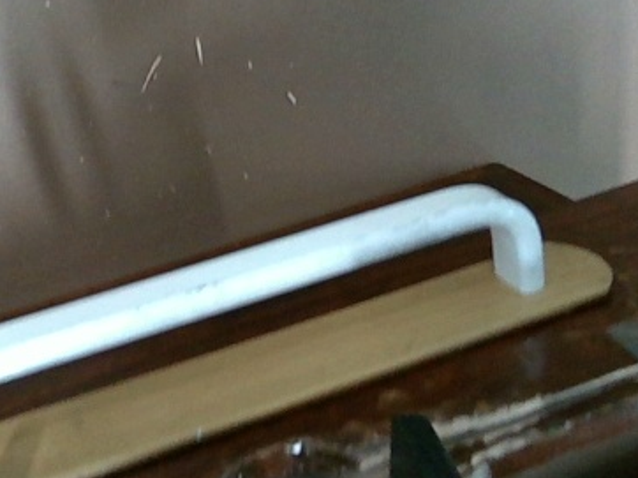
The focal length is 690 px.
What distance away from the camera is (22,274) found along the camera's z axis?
0.981 ft

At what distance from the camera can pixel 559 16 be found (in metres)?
0.348

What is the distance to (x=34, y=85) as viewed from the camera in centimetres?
26.9

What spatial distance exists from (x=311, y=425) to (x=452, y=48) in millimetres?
219

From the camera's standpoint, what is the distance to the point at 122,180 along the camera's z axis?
299mm

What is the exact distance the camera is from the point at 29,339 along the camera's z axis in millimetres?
162

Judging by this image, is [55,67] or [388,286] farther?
[55,67]

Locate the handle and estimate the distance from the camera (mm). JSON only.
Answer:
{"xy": [224, 288], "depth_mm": 173}

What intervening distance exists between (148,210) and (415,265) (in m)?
0.132

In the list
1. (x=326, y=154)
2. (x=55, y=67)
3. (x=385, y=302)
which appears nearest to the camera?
(x=385, y=302)

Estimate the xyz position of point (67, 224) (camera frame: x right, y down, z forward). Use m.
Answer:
(-0.113, -0.006, 0.298)

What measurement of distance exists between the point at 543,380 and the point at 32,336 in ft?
0.429

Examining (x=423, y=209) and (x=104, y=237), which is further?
(x=104, y=237)

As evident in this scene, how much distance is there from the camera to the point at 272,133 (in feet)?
1.038

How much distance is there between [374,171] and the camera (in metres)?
0.345

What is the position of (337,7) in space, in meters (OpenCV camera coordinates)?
(0.008, -0.104, 0.305)

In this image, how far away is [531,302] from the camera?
0.204m

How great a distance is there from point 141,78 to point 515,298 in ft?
0.578
